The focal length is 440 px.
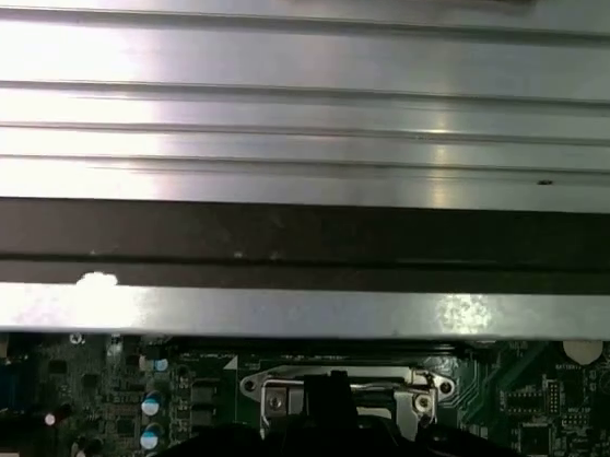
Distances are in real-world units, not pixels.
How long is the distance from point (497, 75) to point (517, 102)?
1.9 centimetres

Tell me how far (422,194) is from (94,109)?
188 mm

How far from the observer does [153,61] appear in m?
0.23

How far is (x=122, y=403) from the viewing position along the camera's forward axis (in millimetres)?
202

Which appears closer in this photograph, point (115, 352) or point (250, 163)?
point (115, 352)

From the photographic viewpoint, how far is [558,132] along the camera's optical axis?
0.819 ft

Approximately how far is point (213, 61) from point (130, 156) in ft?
0.23

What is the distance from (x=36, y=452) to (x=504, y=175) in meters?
0.27

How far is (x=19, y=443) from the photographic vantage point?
179 millimetres

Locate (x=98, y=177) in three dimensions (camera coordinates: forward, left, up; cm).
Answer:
(23.8, 11.4, 2.8)

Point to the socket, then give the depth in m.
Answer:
(373, 400), 0.203 m

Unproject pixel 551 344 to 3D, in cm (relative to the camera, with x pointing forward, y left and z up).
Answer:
(21.4, -12.2, -5.8)

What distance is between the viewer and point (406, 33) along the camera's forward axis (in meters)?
0.24

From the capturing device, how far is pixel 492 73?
0.24m

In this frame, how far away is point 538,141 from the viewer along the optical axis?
0.25 m

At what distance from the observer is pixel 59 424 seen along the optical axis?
0.20 meters

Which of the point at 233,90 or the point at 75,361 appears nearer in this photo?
the point at 75,361

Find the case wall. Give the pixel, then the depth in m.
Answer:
[304,121], 0.241 m
